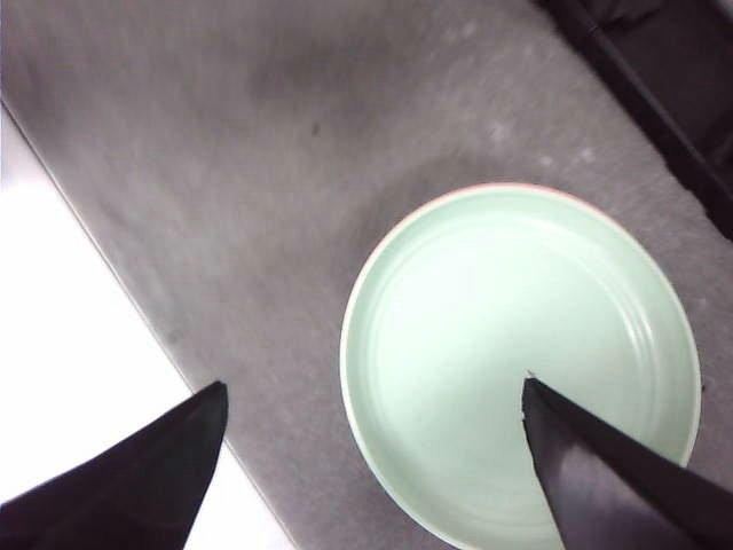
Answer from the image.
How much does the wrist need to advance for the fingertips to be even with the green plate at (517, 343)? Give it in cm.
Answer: 17.4 cm
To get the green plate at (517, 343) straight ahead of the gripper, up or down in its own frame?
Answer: Down
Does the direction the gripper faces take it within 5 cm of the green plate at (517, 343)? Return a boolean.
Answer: False
